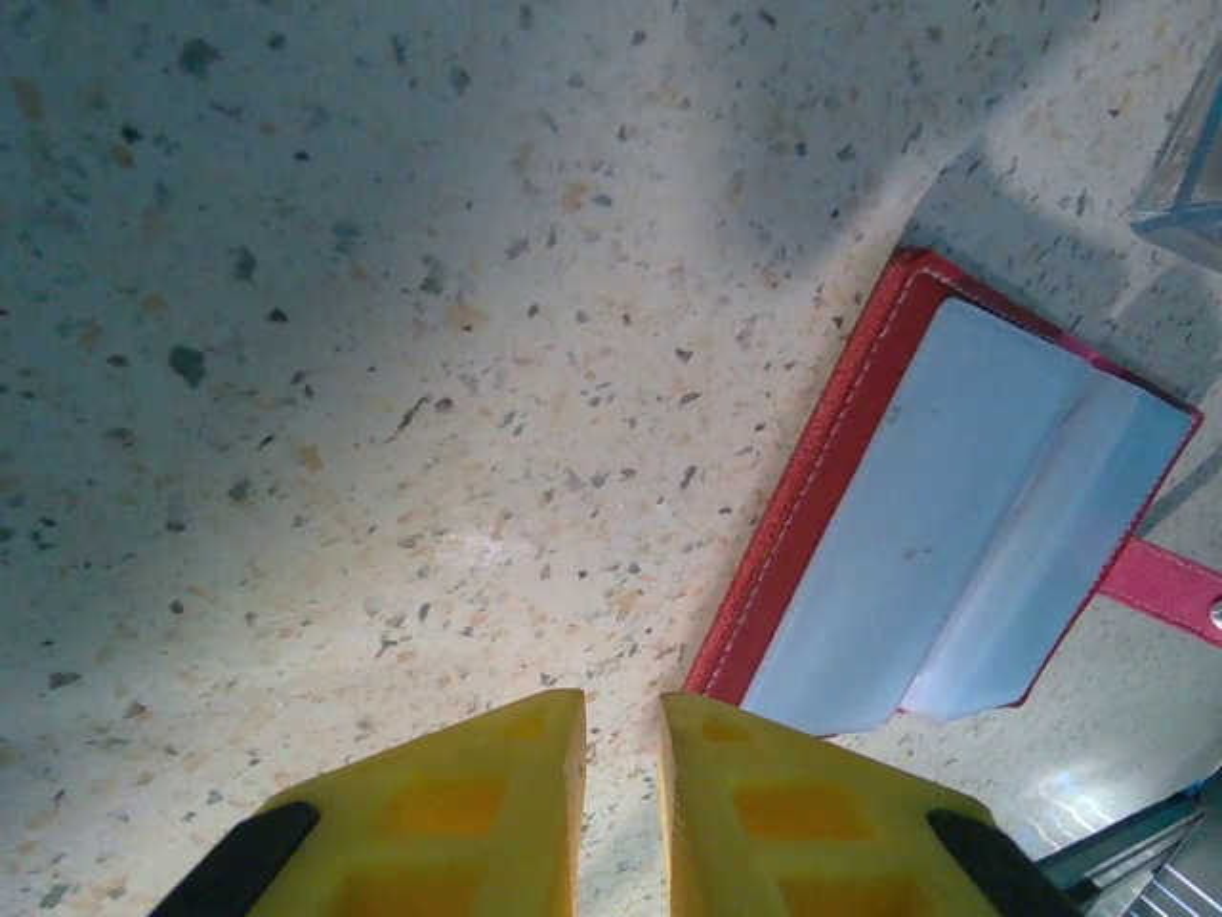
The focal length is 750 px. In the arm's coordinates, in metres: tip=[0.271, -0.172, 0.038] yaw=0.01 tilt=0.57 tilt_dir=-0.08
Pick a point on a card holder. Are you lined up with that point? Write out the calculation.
Card holder: pixel (974, 476)
Spot straight below the gripper: (521, 601)
Error right in the picture ≈ 0.095 m
Error up in the picture ≈ -0.003 m
Picture right, in the arm's axes = (cos(yaw), sin(yaw)) = (cos(0.01), sin(0.01)) = (1.000, 0.010)
Picture up, in the arm's axes = (-sin(yaw), cos(yaw)) = (-0.010, 1.000)
Move = error right × picture right + error up × picture up = 0.095 × (1.000, 0.010) + (-0.003) × (-0.010, 1.000) = (0.095, -0.002) m
Target = tip + move = (0.271, -0.172) + (0.095, -0.002) = (0.366, -0.174) m
Distance to move = √(0.095² + (-0.002)²) = 0.095 m
Lined up (within 0.02 m)? 0.095 ≥ 0.02, so no
